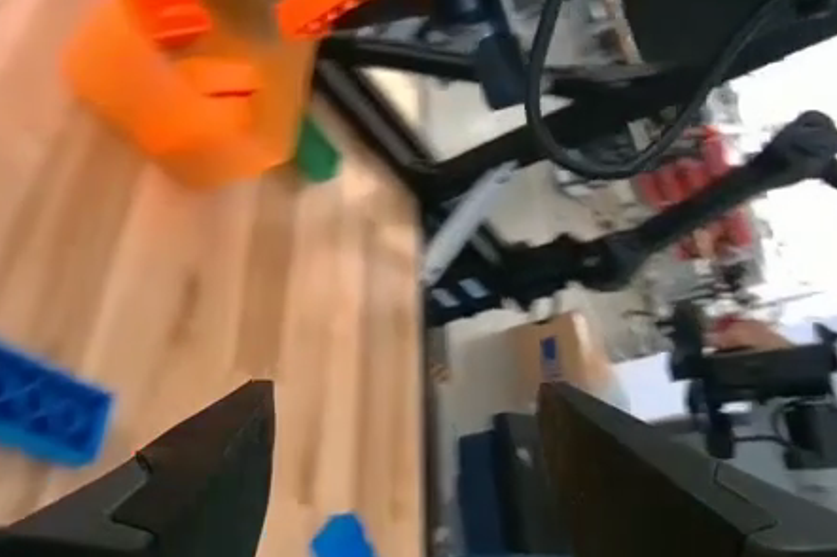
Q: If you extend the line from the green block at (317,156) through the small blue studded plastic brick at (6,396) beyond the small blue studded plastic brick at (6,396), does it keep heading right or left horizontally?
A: left
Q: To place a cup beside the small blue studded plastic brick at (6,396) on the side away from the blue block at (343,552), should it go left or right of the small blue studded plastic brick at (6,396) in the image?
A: left
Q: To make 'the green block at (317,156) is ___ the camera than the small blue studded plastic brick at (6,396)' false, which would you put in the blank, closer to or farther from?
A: closer to
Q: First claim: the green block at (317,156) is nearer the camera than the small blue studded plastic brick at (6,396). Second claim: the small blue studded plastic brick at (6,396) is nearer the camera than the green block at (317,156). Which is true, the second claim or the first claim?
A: the second claim
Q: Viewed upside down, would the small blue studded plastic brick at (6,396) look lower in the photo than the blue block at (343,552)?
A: yes
